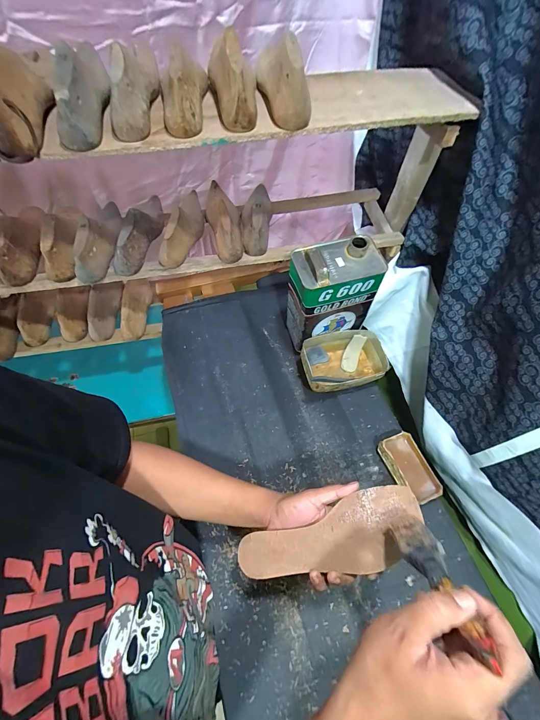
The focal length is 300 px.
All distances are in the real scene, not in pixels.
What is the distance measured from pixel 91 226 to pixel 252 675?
0.820 meters

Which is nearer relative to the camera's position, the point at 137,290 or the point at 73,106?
the point at 73,106

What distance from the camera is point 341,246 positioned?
1.945 ft

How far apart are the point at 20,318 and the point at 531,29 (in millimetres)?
1103

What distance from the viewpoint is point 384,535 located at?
0.374 m

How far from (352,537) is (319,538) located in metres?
0.041

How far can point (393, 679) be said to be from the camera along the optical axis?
223 mm

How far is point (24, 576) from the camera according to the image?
0.599 feet

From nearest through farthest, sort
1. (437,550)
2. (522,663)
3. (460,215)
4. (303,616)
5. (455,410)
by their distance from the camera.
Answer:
1. (522,663)
2. (437,550)
3. (303,616)
4. (460,215)
5. (455,410)

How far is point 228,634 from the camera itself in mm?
475

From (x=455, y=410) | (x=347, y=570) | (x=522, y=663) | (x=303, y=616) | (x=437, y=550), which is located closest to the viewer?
(x=522, y=663)

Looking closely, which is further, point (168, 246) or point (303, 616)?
point (168, 246)

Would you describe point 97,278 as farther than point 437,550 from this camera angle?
Yes

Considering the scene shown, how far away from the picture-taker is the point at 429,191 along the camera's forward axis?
0.704 metres

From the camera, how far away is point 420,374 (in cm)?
88.3

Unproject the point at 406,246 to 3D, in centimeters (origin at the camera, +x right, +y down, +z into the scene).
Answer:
(31.8, -26.3, 70.2)

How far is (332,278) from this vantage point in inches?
21.69

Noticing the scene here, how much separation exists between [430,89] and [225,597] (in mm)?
917

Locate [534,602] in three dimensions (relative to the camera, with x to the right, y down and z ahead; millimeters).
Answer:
(586, 538, 668)

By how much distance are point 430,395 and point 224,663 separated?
64.6 centimetres

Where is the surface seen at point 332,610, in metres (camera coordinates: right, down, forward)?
(0.103, 0.413, 0.497)

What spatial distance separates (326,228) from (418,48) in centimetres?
50.8

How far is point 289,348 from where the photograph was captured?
0.784 metres
